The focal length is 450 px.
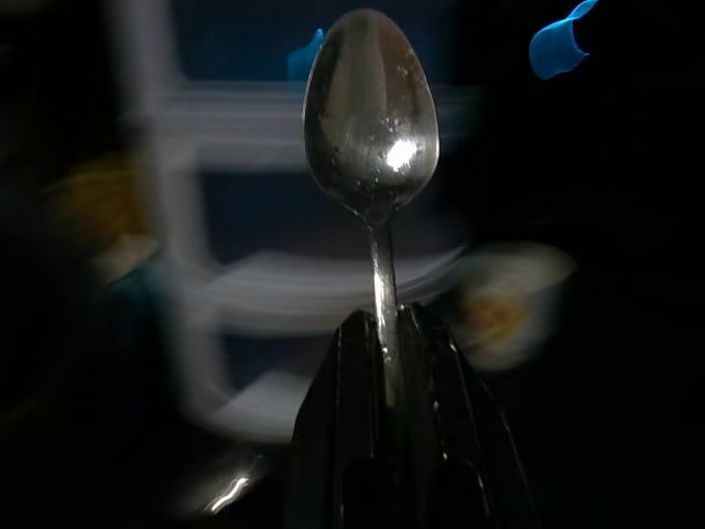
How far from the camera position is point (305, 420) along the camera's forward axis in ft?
0.25

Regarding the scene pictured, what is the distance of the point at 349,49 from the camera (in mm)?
124

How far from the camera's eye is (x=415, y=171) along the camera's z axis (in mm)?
123

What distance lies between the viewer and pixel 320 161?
0.13m

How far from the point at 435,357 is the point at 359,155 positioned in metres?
0.06

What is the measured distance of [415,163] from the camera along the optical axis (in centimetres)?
12.3

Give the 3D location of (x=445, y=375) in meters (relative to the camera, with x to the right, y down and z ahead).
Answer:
(0.016, 0.020, 0.079)

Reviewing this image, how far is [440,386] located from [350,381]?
0.050 feet

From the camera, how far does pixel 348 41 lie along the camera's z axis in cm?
12.4

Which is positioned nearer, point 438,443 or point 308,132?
point 438,443

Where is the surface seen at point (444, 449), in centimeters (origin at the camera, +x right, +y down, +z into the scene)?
(1.3, 2.7, 6.6)

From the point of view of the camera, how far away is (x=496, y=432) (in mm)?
71

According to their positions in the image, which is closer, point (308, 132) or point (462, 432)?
point (462, 432)

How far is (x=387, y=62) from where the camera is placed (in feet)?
0.41

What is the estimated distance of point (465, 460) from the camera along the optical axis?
0.07 m

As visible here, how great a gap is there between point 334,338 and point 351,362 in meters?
0.01

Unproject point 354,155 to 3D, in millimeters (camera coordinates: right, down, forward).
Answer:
(-1, -30, 123)

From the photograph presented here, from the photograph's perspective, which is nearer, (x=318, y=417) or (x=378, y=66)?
(x=318, y=417)

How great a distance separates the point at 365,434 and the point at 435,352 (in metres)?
0.02

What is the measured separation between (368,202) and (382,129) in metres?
0.02
